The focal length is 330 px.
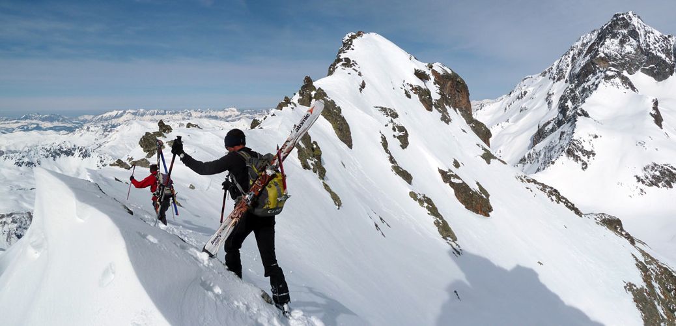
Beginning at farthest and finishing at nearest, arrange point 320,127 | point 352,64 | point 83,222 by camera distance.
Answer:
1. point 352,64
2. point 320,127
3. point 83,222

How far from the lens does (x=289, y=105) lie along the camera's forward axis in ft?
123

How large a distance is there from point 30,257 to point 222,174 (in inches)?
478

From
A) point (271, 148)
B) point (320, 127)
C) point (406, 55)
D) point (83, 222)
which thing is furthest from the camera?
point (406, 55)

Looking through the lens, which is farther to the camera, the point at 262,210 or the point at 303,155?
the point at 303,155

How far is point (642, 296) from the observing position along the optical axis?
131 feet

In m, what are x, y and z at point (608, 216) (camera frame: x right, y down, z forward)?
(54.75, 10.74, 66.94)

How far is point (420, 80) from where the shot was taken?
237 feet

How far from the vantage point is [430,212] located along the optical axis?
121 feet

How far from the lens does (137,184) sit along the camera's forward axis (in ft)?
33.0

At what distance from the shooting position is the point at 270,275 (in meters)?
5.57

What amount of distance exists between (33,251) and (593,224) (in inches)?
2879

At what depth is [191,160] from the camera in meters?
5.37

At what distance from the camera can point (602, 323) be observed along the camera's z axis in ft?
108

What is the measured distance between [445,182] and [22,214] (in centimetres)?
4355

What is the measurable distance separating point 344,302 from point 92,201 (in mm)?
6973

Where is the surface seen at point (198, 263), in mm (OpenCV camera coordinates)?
(-2235, 1610, 5293)

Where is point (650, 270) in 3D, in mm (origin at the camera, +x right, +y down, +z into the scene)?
(44897, 15402, 47562)

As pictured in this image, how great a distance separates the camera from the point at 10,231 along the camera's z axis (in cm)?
1688

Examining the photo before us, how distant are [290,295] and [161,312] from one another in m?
4.21

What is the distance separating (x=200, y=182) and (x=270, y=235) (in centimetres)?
1102

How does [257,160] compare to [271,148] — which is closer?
[257,160]
